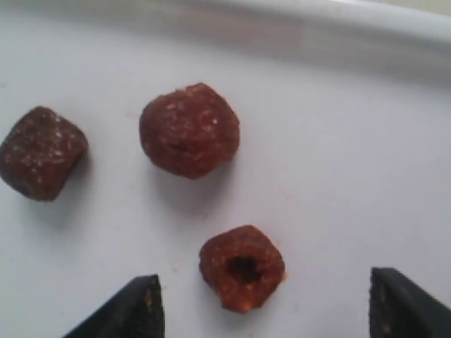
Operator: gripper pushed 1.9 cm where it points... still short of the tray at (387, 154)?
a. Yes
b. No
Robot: a
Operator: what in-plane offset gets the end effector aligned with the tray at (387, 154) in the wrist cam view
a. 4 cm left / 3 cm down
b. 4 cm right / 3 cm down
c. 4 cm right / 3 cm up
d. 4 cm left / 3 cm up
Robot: c
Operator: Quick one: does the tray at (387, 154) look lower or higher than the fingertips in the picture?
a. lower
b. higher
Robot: b
